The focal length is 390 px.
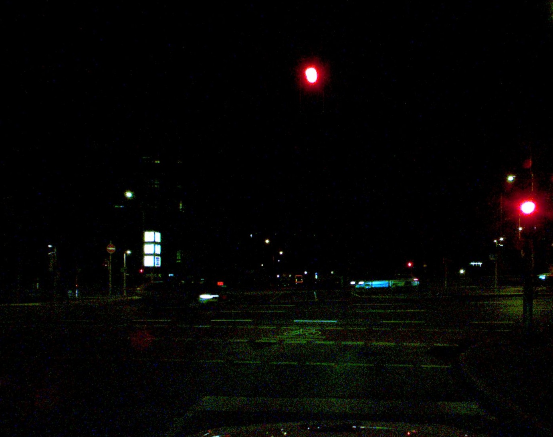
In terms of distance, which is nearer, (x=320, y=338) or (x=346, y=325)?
(x=320, y=338)

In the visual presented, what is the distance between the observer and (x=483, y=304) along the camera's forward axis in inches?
676

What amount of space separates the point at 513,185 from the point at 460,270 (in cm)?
1554

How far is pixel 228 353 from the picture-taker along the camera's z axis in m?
7.63

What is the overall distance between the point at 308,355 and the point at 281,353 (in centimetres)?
55

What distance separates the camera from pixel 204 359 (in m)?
7.09

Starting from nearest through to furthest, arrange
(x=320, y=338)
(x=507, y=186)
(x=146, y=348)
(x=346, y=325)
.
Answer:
1. (x=146, y=348)
2. (x=320, y=338)
3. (x=346, y=325)
4. (x=507, y=186)

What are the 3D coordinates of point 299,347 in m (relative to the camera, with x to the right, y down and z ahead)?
(0.50, 2.79, 8.24)

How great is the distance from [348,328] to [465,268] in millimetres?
53048

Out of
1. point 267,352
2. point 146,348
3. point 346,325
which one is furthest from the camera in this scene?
point 346,325

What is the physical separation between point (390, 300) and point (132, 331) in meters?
14.2

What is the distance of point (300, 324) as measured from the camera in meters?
12.3

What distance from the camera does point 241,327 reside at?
453 inches

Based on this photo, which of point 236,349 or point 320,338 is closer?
point 236,349

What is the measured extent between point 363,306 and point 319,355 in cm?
1159

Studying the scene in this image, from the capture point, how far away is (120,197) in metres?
64.4

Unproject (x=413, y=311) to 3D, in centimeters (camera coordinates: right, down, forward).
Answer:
(567, 380, 1525)

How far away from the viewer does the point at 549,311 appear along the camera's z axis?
13.9m

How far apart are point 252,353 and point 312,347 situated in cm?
132

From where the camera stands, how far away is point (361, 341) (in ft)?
28.4

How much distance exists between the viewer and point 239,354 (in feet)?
24.6

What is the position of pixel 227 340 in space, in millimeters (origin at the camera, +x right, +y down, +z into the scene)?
(-1198, 2908, 9291)
